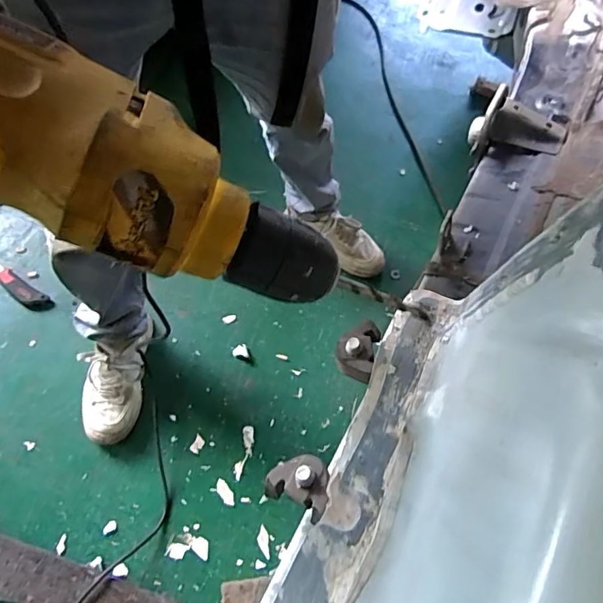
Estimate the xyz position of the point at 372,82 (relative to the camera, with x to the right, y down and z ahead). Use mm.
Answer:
(225, -688, 1426)

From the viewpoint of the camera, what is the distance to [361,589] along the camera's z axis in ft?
0.622

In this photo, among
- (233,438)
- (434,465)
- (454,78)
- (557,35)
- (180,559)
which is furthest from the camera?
(454,78)

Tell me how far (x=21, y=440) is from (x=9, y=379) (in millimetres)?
128

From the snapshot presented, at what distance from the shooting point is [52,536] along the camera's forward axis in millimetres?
841

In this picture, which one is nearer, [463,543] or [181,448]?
[463,543]

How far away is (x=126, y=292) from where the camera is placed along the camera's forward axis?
829mm

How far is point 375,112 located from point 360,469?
1340 millimetres

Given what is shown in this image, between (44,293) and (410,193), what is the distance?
2.980 feet

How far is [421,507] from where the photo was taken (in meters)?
0.176

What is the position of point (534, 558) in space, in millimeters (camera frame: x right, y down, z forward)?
(56, 61, 114)

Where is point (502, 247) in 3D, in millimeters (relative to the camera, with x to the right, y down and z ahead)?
(228, -63, 523)

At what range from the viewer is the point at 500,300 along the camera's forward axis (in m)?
0.189

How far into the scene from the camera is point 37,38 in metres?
0.165

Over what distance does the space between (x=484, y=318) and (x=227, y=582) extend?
0.781m

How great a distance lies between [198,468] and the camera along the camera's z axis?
0.897m

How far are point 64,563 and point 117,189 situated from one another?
33.54 inches

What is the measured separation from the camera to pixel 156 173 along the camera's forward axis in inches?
6.48

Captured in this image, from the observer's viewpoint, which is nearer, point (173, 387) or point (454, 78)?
point (173, 387)

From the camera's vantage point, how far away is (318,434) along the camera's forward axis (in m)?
0.927

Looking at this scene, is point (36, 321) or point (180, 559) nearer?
point (180, 559)

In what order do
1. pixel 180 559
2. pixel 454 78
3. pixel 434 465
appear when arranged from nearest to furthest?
1. pixel 434 465
2. pixel 180 559
3. pixel 454 78

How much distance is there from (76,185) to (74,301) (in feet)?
3.171
